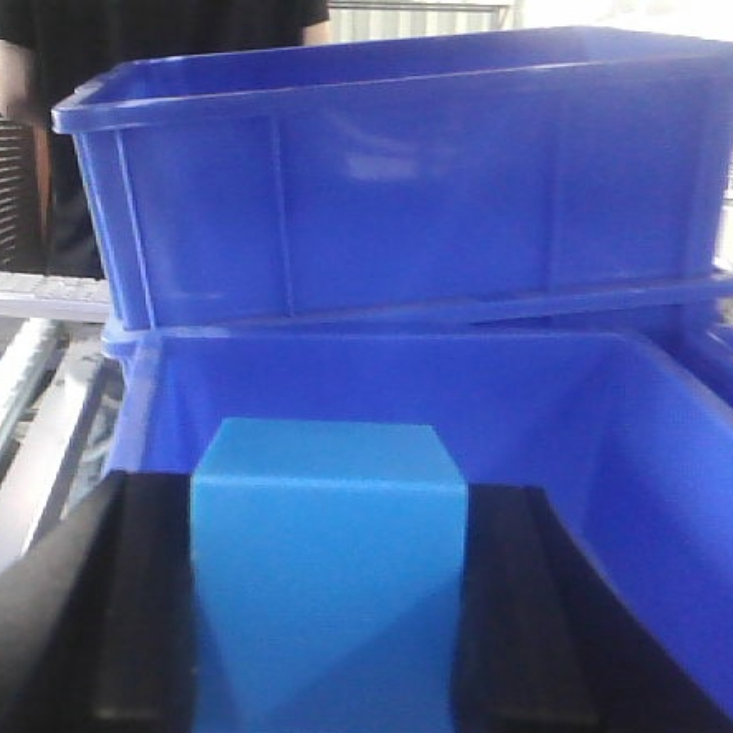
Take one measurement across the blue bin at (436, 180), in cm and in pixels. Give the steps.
True span ≈ 43.6 cm
Opposite edges: (92, 208), (728, 158)
Span in the image = √((728 - 92)² + (208 - 158)²) = 638 px
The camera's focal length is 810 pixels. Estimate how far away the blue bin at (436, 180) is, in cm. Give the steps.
Depth = focal length · true span / span in the image = 810 · 43.6 / 638 = 55.4 cm
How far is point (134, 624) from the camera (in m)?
0.091
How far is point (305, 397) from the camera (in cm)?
58.7
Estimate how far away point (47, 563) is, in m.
0.095
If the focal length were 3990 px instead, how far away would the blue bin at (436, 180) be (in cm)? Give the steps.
Depth = focal length · true span / span in the image = 3990 · 43.6 / 638 = 272.7 cm
